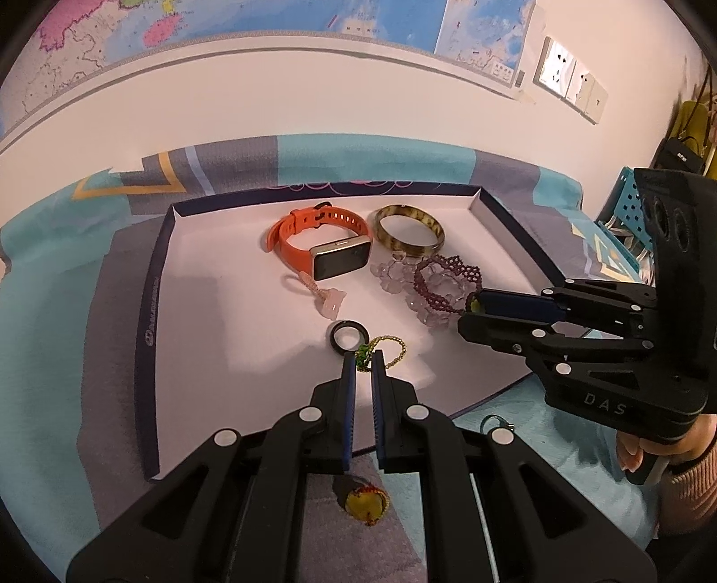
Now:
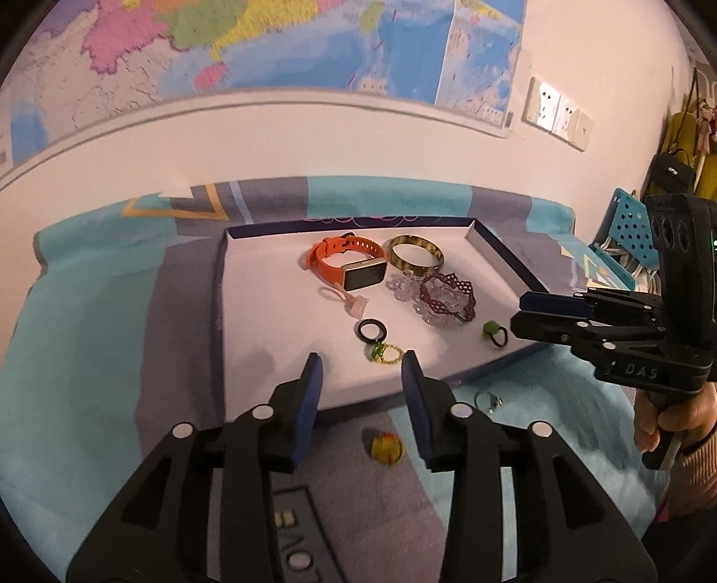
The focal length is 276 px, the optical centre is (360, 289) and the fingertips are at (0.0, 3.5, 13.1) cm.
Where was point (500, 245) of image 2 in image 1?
[511, 220]
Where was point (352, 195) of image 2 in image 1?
[332, 156]
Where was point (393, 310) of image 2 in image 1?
[379, 307]
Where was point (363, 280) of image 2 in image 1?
[339, 266]
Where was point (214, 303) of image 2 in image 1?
[147, 302]
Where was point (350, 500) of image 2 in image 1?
[320, 558]
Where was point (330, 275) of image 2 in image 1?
[296, 260]
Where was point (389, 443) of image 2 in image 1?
[368, 498]
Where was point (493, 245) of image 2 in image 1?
[502, 220]
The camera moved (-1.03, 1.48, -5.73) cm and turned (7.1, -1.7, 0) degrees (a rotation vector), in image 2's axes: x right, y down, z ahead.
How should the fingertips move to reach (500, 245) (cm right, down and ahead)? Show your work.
In image 1: (511, 220)
Lens distortion: too large to triangulate
Depth by eye: about 29.7 cm
Right of the camera: about 16.7 cm
Down from the camera: about -5.2 cm
Offset = (right, down, depth) - fingertips = (16.7, -5.2, 29.7) - (0.0, 3.5, 13.1) = (16.7, -8.7, 16.6) cm
Between the fingers? no
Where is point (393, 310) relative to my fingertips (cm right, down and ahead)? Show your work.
In image 1: (379, 307)
Lens distortion: small
Corrected for the turn = (379, 307) rotated by (-7.1, 1.7, 0) degrees = (388, 342)
Disparity in y = 342 - 310 = 32 px
Pixels from centre = 342 - 289 = 53 px
Depth = (focal length * move down - pixels from centre * move ahead) / disparity = (276 * 1.48 - 53 * (-5.73)) / 32 = (408.48 - (-303.69)) / 32 = 712.17 / 32 = 22.3 cm
Right of the camera = (x - centre x) * depth / focal length = (393 - 360) * 22.3 / 276 = 2.7 cm
Down from the camera = (y - centre y) * depth / focal length = (310 - 289) * 22.3 / 276 = 1.7 cm
Offset = (right, down, depth) - fingertips = (2.7, 1.7, 22.3) - (0.0, 3.5, 13.1) = (2.7, -1.8, 9.2) cm
Between the fingers? no
